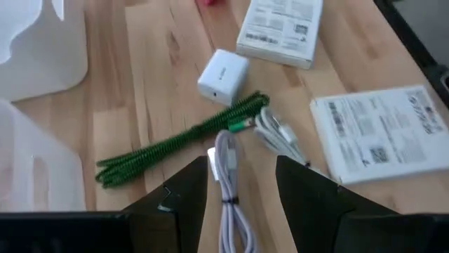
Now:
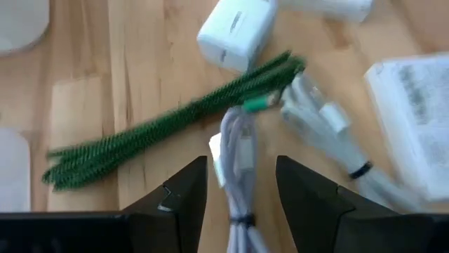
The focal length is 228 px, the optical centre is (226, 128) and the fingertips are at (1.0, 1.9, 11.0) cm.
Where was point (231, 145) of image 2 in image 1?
[222, 154]
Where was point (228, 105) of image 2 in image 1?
[219, 127]
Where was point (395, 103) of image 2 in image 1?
[325, 124]
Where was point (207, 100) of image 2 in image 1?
[205, 124]
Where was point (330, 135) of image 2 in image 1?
[286, 146]
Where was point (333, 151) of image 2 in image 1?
[288, 155]
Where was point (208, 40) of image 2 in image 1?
[204, 85]
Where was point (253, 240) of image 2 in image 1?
[237, 213]
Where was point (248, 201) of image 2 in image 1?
[234, 188]
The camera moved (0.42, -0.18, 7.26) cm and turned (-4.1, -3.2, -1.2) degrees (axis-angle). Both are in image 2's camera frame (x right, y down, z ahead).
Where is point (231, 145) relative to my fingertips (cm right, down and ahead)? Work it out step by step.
Match in image 1: (222, 154)
Lens distortion: small
Corrected for the turn = (222, 154) rotated by (4.1, 3.2, 1.2) degrees = (234, 138)
Parallax in y = 138 - 145 = -7 px, too small to triangulate
Depth by eye ≈ 12.5 cm
Right of the camera = (x - centre x) * depth / focal length = (231 - 226) * 12.5 / 228 = 0.3 cm
Down from the camera = (y - centre y) * depth / focal length = (145 - 128) * 12.5 / 228 = 0.9 cm
From the fingertips = (right, down, depth) - fingertips = (0.3, 0.9, 12.5) - (1.0, 1.9, 11.0) = (-0.7, -1.0, 1.5) cm
If I closed now, would that point be between the fingertips? no
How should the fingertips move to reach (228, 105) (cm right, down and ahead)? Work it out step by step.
Match in image 1: (219, 127)
Lens distortion: small
Corrected for the turn = (219, 127) rotated by (4.1, 3.2, 1.2) degrees = (232, 111)
Parallax in y = 111 - 105 = 6 px, too small to triangulate
Depth by eye ≈ 14.7 cm
Right of the camera = (x - centre x) * depth / focal length = (228 - 226) * 14.7 / 228 = 0.1 cm
Down from the camera = (y - centre y) * depth / focal length = (105 - 128) * 14.7 / 228 = -1.5 cm
From the fingertips = (right, down, depth) - fingertips = (0.1, -1.5, 14.7) - (1.0, 1.9, 11.0) = (-0.9, -3.4, 3.7) cm
If I closed now, would that point be between the fingertips? no
